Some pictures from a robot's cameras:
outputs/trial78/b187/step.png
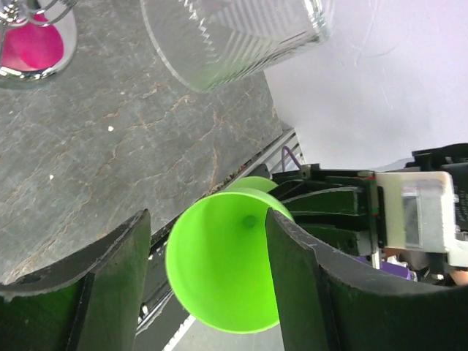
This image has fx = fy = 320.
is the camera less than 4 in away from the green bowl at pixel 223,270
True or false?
False

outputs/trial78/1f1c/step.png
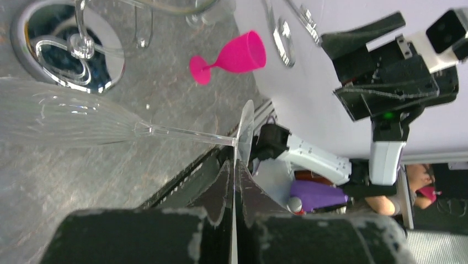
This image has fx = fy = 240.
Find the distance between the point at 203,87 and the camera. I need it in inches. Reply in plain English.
The distance from the camera to the point at 203,87 is 23.9 in.

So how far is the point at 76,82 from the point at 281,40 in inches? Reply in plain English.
Measured in 3D, the distance from the point at 76,82 to the point at 281,40 is 24.8 in.

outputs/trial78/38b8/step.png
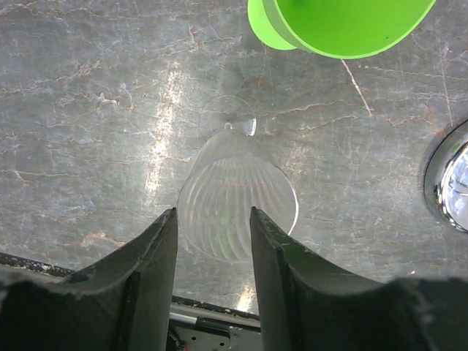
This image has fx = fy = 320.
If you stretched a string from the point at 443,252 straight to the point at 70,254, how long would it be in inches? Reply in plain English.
The straight-line distance between the point at 443,252 and the point at 70,254 is 18.4 in.

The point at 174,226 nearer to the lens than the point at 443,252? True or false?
True

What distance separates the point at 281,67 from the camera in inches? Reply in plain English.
The image puts the point at 281,67 at a depth of 12.5 in.

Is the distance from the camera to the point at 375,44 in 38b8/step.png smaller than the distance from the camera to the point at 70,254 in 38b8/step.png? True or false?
True

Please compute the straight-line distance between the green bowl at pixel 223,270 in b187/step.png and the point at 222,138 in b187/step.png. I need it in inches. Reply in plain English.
A string stretched from the green bowl at pixel 223,270 in b187/step.png to the point at 222,138 in b187/step.png would measure 15.2 in.

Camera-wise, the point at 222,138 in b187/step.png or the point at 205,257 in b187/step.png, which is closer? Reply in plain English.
Of the point at 222,138 in b187/step.png and the point at 205,257 in b187/step.png, the lower depth value goes to the point at 205,257 in b187/step.png.

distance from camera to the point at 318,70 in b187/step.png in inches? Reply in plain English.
Judging by eye, the point at 318,70 in b187/step.png is 29.3 in from the camera.

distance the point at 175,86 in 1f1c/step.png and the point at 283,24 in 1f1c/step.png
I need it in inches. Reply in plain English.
The segment joining the point at 175,86 in 1f1c/step.png and the point at 283,24 in 1f1c/step.png has a length of 17.6 in.

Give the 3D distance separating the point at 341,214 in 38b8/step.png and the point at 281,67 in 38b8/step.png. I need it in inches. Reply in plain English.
distance from the point at 341,214 in 38b8/step.png to the point at 281,67 in 38b8/step.png is roughly 7.2 in

